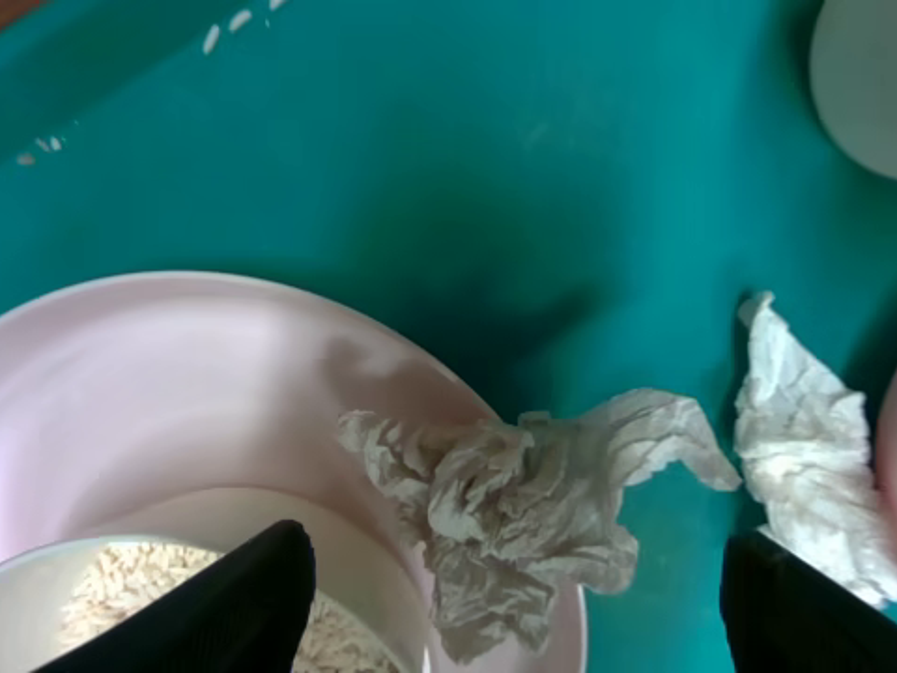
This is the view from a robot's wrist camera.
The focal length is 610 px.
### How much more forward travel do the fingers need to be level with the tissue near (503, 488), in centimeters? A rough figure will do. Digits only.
3

